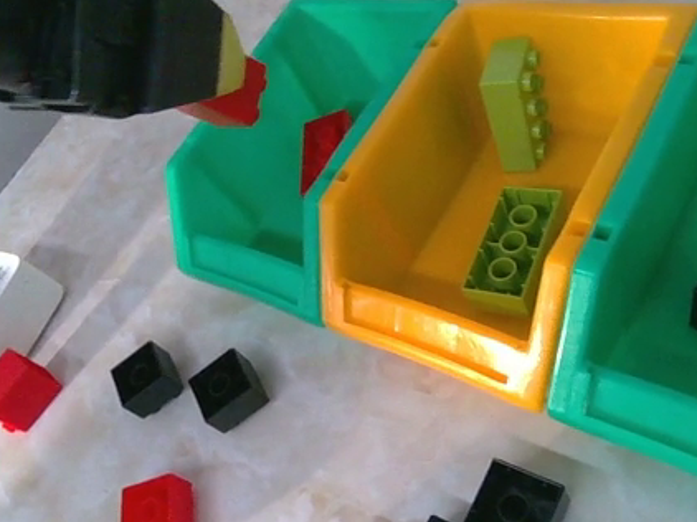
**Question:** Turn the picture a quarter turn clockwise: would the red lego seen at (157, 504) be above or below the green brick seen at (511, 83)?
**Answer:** above

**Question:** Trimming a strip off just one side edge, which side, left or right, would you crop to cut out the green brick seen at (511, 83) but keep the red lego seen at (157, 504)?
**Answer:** right

